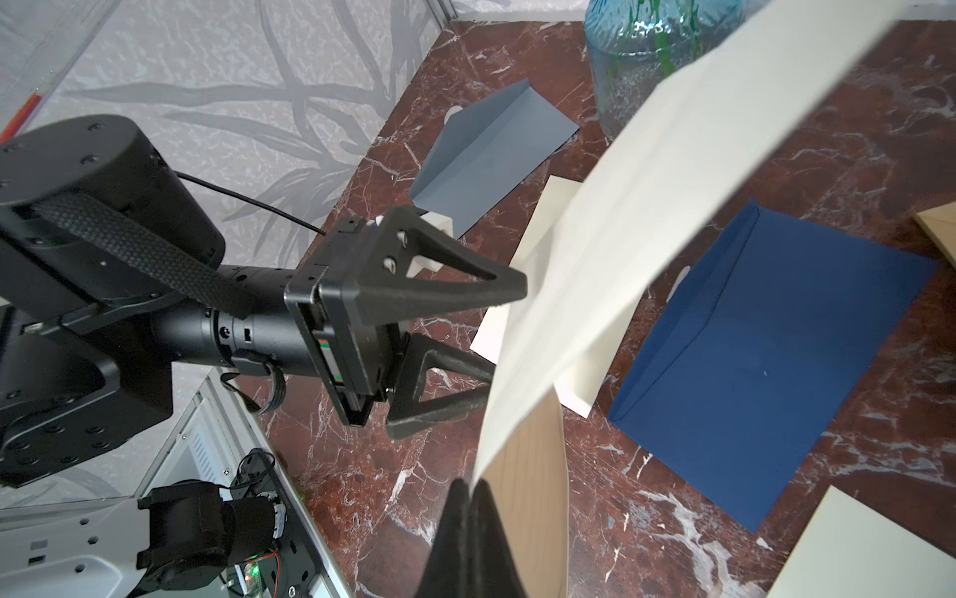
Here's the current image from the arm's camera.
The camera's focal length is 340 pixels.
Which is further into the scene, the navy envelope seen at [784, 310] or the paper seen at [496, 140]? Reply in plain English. Between the navy envelope seen at [784, 310] and the paper seen at [496, 140], the one lying at greater depth is the paper.
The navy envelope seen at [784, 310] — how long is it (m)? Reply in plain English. Measured end to end, the navy envelope seen at [784, 310] is approximately 0.221 m.
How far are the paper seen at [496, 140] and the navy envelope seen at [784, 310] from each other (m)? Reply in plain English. The direct distance between the paper seen at [496, 140] and the navy envelope seen at [784, 310] works out to 0.361 m.
